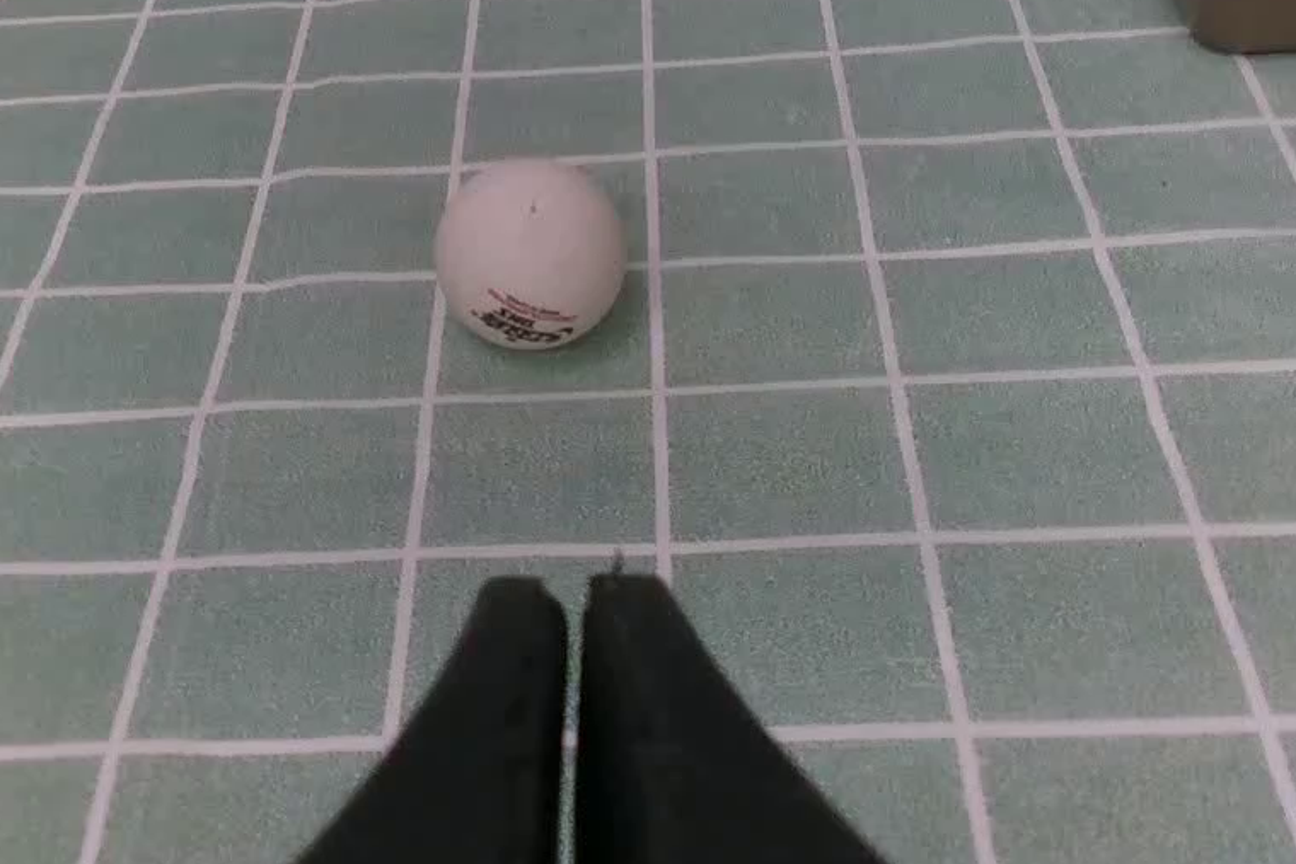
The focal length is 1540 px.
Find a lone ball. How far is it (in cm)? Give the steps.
Location: (532, 253)
Edge pixels: (433, 254), (626, 254)
Size in pixels = 626 - 433 = 193 px
Physical size: about 4.0 cm
Depth = focal length * physical size / size in pixels = 1540 * 4.0 / 193 = 31.9 cm
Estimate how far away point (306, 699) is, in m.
0.278
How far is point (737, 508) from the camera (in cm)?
30.1
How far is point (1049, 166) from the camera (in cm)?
36.8
